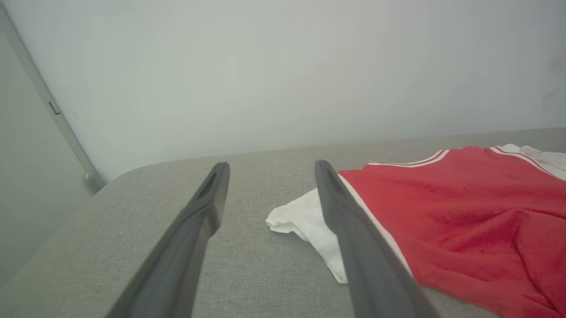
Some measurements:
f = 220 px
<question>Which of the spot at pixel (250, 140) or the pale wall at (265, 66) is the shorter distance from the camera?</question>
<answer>The pale wall at (265, 66)</answer>
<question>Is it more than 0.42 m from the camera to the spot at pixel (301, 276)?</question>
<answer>No</answer>
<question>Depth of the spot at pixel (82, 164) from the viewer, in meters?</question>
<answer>Approximately 0.625 m</answer>
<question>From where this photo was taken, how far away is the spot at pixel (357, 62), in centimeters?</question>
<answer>Approximately 52.6 cm</answer>
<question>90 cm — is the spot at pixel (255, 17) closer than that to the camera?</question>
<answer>Yes</answer>
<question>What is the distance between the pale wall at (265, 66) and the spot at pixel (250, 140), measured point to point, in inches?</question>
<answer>Approximately 7.9 in</answer>
